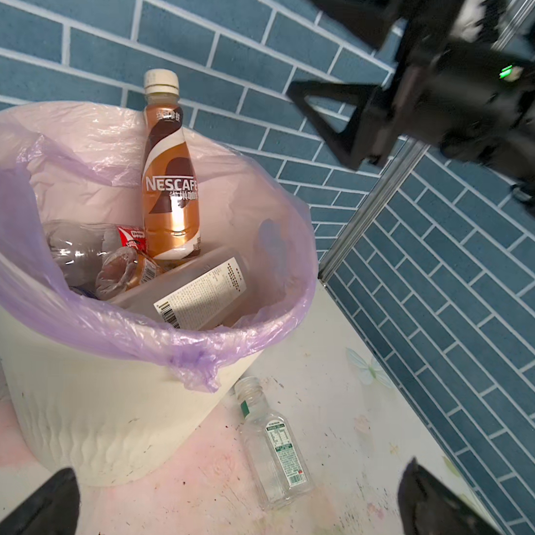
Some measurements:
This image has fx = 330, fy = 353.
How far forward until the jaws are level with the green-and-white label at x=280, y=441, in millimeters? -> 240 millimeters
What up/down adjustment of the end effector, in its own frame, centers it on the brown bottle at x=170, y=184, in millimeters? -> Up: 36 millimeters
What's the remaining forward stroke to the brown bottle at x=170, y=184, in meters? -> 0.243 meters
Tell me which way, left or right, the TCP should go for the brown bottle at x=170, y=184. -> Left
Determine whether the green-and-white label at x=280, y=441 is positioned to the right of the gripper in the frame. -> Yes
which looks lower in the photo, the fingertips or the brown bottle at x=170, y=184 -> The fingertips
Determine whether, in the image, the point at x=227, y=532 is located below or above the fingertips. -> Below
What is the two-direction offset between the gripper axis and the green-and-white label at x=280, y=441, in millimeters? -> Right: 60 millimeters, then down: 270 millimeters
